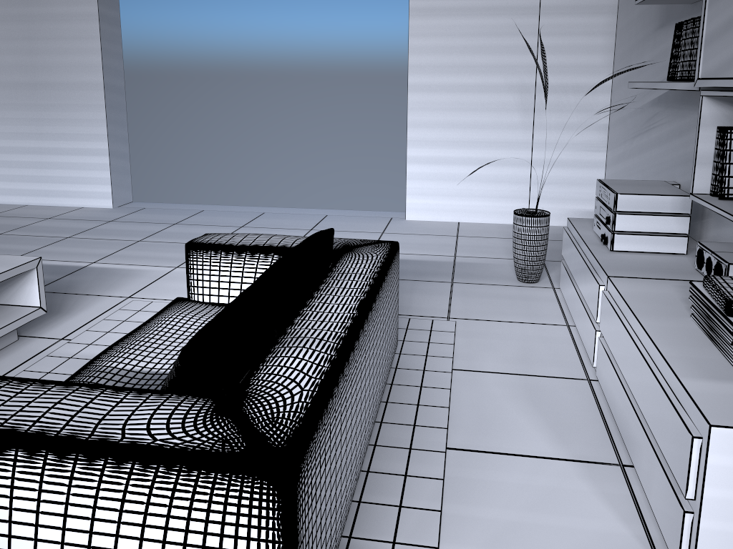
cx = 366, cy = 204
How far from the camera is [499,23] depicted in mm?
5194

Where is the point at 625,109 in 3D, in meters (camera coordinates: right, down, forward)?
(1.92, -0.71, 4.67)

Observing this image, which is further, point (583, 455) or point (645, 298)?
point (645, 298)

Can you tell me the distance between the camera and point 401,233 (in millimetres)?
5138

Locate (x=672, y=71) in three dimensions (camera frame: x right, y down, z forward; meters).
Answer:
(1.39, -0.60, 2.86)

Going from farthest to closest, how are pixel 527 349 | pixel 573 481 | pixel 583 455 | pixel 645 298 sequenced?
1. pixel 527 349
2. pixel 645 298
3. pixel 583 455
4. pixel 573 481

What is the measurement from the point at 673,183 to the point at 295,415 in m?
2.84

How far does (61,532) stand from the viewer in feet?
4.01

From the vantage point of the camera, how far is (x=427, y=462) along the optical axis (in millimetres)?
2046

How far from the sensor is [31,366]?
272cm

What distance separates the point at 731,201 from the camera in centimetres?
224

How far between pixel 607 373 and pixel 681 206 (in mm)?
898

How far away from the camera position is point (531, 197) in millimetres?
5419

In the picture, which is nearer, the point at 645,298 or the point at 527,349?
the point at 645,298

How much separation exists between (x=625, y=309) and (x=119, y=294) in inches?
108

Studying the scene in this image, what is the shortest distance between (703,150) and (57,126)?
18.4 ft

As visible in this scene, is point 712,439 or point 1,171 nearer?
point 712,439

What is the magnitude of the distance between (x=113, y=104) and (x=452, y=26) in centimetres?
327

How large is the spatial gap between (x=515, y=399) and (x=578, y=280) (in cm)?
86

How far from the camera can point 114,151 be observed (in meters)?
6.09

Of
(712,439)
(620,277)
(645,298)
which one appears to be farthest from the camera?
(620,277)

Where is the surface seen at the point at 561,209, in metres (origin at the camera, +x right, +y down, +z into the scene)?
(1.67, 0.04, 5.39)

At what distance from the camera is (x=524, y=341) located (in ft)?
9.87
